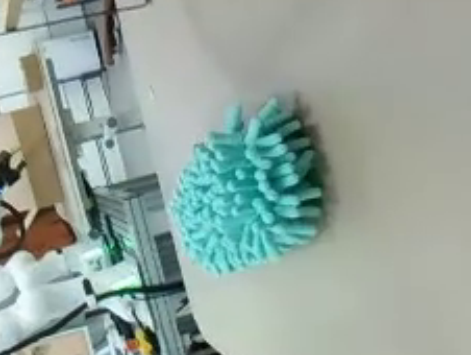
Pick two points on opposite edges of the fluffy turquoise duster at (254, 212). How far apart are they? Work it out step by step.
Actual size ~ 10.6 cm
Edge pixels: (222, 129), (272, 258)
Size in the image = sqrt((272 - 222)**2 + (258 - 129)**2) = 138 px
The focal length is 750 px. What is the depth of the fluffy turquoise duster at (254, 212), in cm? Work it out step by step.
Distance from the camera = focal length * actual size / size in the image = 750 * 10.6 / 138 = 57.6 cm
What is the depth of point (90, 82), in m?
5.240
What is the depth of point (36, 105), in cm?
231.9
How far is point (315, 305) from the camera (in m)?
0.581
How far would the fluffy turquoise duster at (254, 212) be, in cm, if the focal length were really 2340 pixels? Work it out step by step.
Distance from the camera = focal length * actual size / size in the image = 2340 * 10.6 / 138 = 179.7 cm
